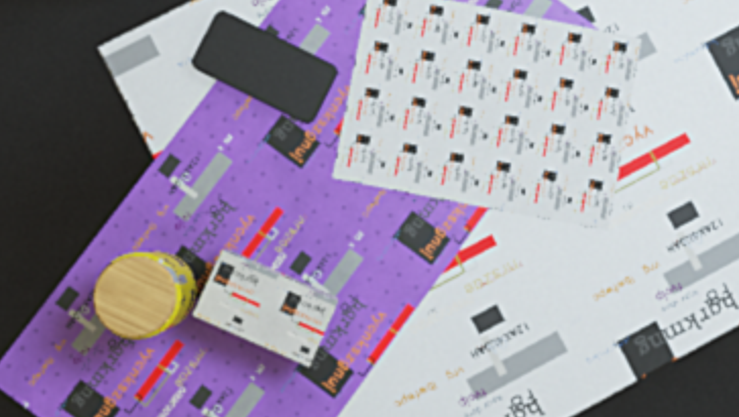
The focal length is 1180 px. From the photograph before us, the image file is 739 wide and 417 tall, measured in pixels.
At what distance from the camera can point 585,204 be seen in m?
1.245

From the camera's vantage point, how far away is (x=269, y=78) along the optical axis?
1.232 m

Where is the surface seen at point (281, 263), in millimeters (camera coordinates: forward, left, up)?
(1235, 91, -57)

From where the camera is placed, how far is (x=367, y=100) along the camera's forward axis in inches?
48.90

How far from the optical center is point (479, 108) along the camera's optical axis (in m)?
1.245

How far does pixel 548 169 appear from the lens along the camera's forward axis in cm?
124.5

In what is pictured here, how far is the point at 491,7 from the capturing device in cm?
124.8

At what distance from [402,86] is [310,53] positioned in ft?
0.336

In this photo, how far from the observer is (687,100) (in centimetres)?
125.1

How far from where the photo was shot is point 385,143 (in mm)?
1241

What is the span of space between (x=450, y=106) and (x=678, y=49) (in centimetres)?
25.5

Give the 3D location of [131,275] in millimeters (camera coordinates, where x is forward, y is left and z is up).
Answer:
(1092, 217, -61)

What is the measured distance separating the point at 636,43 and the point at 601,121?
3.64 inches

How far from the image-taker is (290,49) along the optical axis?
4.047ft

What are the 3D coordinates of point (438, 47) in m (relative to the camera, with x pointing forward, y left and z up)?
(1.246, -0.074, 0.171)

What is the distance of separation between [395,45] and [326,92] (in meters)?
0.090
